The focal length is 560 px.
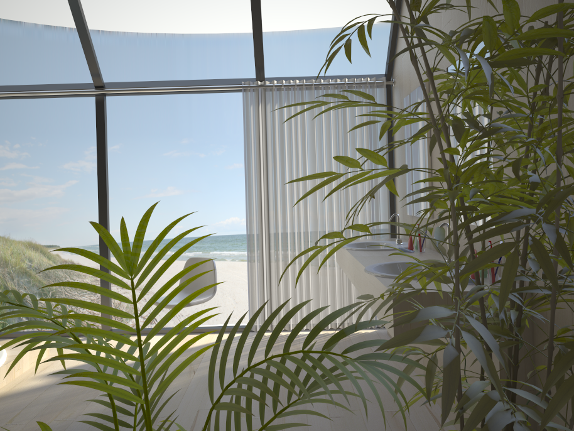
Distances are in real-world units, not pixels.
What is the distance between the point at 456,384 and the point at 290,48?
14821 mm

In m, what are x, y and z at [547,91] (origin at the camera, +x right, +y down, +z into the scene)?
(0.48, -0.23, 1.01)

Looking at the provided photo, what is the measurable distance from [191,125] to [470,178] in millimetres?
14324

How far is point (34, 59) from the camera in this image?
13488mm

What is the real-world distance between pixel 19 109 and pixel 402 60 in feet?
38.7

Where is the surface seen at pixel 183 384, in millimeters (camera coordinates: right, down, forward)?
(-640, 1045, 3486)

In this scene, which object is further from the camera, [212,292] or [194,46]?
[194,46]

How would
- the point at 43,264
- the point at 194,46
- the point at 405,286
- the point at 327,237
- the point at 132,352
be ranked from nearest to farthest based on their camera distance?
the point at 327,237 < the point at 405,286 < the point at 132,352 < the point at 43,264 < the point at 194,46

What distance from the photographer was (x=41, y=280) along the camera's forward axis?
1372cm

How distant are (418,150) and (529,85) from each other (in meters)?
1.66

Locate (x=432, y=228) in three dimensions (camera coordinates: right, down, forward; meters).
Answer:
(0.30, 0.03, 1.17)

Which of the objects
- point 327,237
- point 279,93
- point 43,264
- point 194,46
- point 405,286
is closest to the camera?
point 327,237

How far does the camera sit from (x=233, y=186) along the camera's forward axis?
49.1ft

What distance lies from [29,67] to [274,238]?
11392 mm

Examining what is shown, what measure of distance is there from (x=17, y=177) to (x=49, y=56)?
3111 millimetres

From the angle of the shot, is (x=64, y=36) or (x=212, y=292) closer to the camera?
(x=212, y=292)

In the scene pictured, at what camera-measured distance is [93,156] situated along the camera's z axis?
1421 centimetres

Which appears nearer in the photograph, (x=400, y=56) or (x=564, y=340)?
(x=564, y=340)

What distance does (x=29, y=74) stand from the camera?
1343 cm

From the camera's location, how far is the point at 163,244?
14831mm

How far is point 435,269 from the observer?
94 centimetres

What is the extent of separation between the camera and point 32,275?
13602 millimetres

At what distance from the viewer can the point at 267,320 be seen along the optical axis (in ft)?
3.49
